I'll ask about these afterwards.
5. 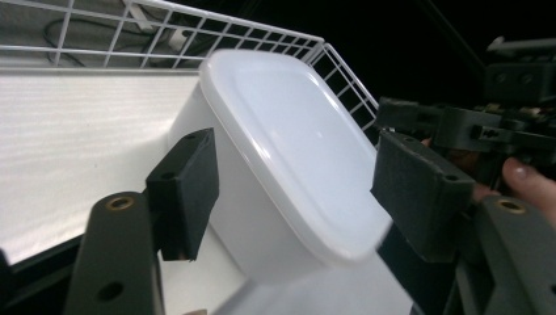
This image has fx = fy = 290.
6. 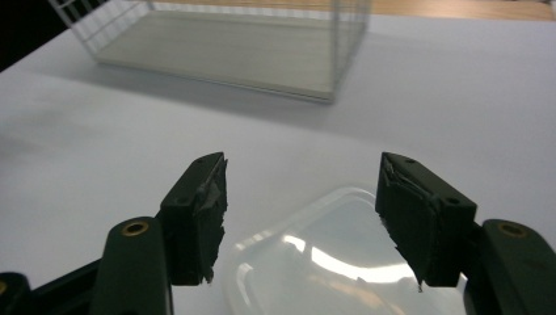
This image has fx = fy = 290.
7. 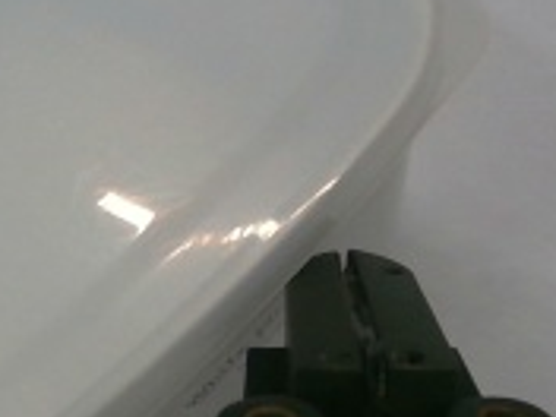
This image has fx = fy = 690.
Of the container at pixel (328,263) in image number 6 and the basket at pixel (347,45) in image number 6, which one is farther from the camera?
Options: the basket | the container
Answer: the basket
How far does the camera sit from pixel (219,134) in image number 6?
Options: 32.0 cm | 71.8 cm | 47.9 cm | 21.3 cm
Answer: 32.0 cm
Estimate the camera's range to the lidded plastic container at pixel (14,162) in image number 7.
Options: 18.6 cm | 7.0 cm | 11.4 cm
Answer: 18.6 cm
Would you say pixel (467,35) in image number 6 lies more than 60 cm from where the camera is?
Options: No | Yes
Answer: No
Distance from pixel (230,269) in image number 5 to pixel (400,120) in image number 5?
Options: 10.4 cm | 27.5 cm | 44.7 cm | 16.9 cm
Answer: 27.5 cm
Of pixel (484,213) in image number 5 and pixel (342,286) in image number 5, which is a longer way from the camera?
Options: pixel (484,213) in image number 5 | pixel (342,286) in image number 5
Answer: pixel (342,286) in image number 5
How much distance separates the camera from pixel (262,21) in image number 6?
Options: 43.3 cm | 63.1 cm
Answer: 43.3 cm
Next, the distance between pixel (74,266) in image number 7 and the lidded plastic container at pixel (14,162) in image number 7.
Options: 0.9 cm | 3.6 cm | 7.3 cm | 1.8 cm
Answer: 3.6 cm
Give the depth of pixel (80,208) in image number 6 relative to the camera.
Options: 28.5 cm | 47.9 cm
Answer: 28.5 cm
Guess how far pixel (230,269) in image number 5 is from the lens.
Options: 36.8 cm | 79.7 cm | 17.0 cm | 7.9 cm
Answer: 36.8 cm
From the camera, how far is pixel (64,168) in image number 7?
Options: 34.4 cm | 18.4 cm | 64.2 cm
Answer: 18.4 cm
